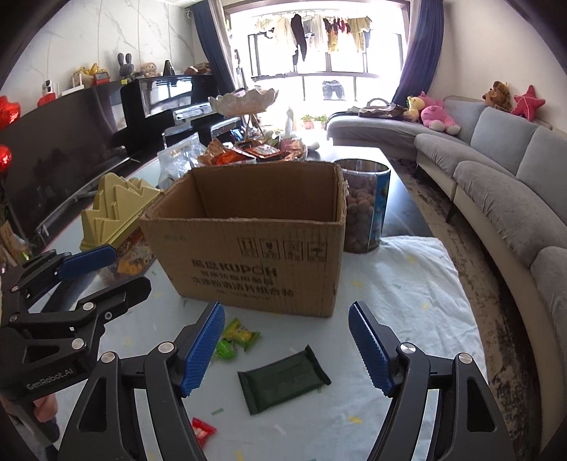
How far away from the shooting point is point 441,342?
0.686ft

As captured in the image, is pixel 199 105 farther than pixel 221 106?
Yes

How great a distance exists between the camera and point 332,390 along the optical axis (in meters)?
0.19

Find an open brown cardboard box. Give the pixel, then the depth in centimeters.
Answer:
(248,248), 20.4 centimeters

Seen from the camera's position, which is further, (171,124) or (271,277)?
(171,124)

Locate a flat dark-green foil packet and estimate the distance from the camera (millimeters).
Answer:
(284,378), 201 millimeters

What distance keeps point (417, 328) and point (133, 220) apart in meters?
0.48

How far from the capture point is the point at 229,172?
313mm

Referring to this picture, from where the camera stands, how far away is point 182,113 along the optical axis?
1354mm

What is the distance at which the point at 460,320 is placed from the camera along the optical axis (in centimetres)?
22.6

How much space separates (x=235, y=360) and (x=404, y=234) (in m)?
0.38

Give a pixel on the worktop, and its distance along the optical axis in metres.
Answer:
(418,284), 0.291 metres

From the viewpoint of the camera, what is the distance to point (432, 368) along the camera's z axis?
6.0cm

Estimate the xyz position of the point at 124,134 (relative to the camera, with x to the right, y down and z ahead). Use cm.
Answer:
(-141.7, -96.1, 133.0)

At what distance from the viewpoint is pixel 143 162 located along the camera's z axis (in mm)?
1296

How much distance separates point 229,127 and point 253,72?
7.363 feet

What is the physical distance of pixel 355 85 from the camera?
9.749 feet

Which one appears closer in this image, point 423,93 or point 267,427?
point 267,427

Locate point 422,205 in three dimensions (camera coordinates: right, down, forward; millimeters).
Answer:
(895, -254, 1228)

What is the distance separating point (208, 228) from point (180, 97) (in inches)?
90.13
